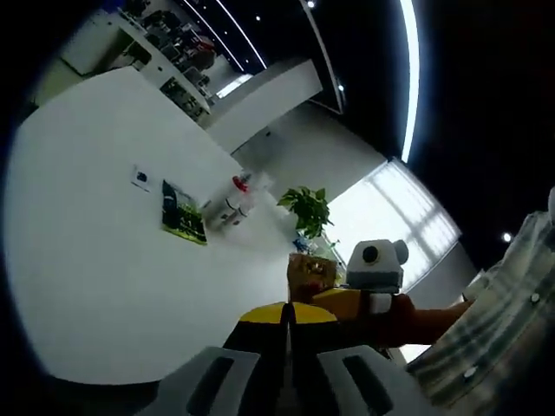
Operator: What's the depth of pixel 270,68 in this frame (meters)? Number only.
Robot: 2.453
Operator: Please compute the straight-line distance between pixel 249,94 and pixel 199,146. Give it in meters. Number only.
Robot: 2.253
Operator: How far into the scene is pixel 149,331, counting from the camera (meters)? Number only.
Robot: 0.136
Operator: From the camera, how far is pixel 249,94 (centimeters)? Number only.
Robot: 232.1
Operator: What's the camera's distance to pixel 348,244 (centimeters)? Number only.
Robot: 251.2
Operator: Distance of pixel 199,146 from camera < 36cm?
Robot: No
